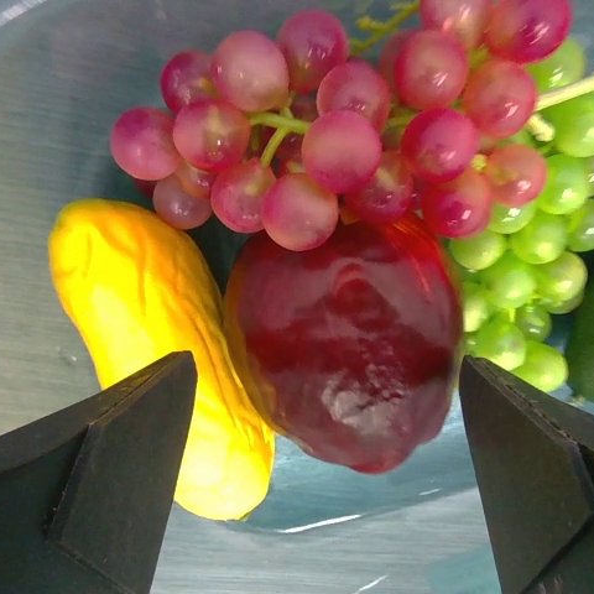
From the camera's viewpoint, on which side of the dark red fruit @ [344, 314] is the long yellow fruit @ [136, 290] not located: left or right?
right
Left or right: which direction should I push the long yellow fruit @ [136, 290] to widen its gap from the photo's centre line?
left
